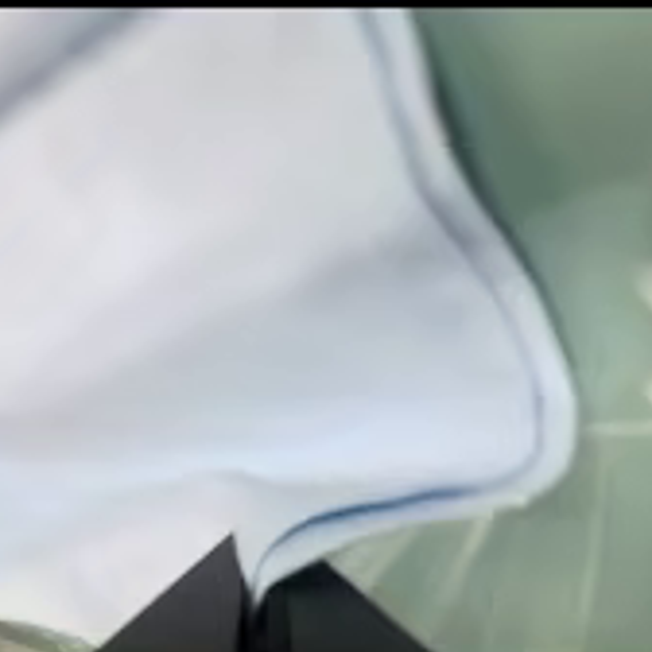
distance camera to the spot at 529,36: 148 mm
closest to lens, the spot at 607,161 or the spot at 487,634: the spot at 607,161
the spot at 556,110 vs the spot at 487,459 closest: the spot at 556,110
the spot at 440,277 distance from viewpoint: 186 mm
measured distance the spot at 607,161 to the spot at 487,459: 80 mm
